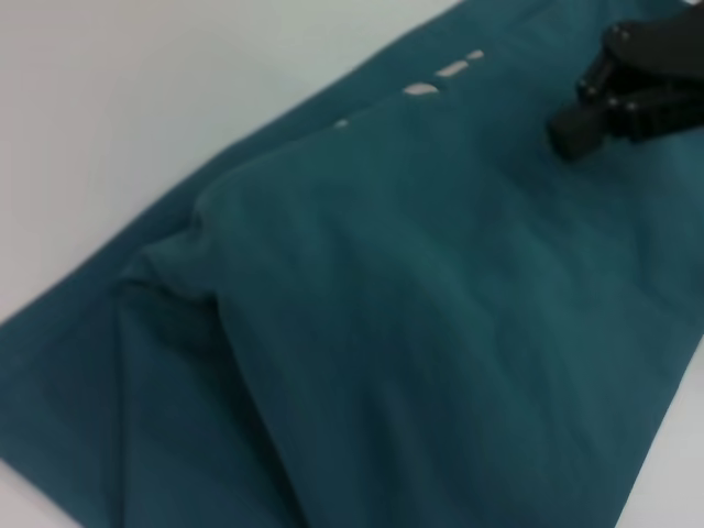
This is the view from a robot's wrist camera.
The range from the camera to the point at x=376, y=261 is 29.3 centimeters.
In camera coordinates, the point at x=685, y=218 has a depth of 38.0 centimeters.
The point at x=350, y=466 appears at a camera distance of 24.4 centimeters.
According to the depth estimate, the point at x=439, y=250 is 31.3 centimeters from the camera.
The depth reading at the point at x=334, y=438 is 24.7 centimeters.
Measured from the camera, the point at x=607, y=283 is 33.8 centimeters away.
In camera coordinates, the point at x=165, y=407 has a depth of 25.6 centimeters.
